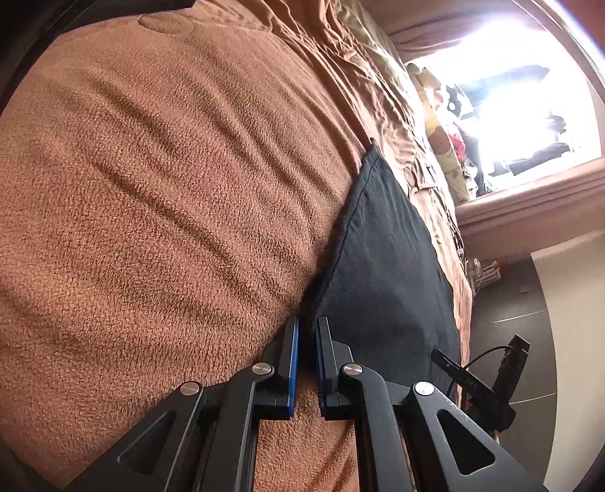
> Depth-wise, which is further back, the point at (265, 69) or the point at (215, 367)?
point at (265, 69)
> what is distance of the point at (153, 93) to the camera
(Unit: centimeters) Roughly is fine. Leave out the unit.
9
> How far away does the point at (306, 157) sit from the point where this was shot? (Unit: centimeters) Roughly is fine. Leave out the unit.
18
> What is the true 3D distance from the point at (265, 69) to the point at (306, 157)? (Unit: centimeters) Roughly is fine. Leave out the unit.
11
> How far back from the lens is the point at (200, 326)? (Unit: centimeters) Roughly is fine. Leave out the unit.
9
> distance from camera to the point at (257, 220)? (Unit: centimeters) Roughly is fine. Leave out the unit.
13
